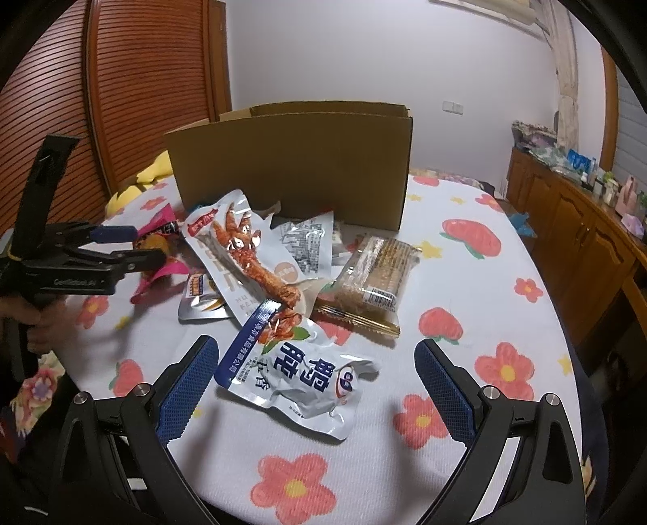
Compute the depth of the surface at [373, 149] in camera coordinates. (Unit: cm) Round it.
20
What depth does the camera see the surface at [379, 248] at, in cm? Round it.
20
depth of the surface at [144, 385]
(Unit: cm) Round it.
6
what is distance of the surface at [161, 92] to the camera
(Unit: cm) Round it.
72
Checking: how far is the surface at [184, 330] from my camera right now, in cm? Round it.
17
Estimate how far from the lens the surface at [384, 78] is. (Unit: cm) Round it.
146
Tell me the distance between the camera and the surface at [515, 178]. (Unit: cm) Round it.
142
I'd like to know the distance between the surface at [184, 330] and the surface at [384, 78]. (Unit: cm) Round it.
208
